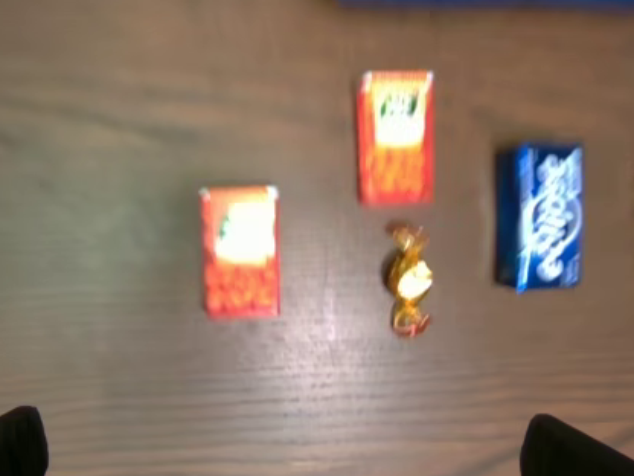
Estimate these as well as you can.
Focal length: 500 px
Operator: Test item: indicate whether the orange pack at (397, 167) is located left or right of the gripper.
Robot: Right.
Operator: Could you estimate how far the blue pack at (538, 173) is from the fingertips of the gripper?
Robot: Roughly 0.230 m.
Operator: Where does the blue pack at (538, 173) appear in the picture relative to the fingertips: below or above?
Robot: Above.
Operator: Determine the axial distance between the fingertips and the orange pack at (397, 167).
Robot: Roughly 0.194 m.
